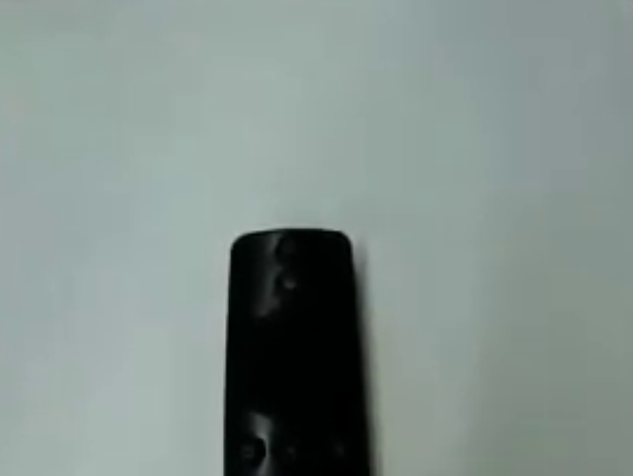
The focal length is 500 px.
the point at <151, 467> or the point at <342, 166> in front: point at <151, 467>
the point at <577, 255> camera depth (inches): 6.5
real distance the point at <551, 43> to the point at <603, 15> (inches): 3.2
nearest to cam (the point at <464, 352>|the point at <572, 93>): point at <464, 352>
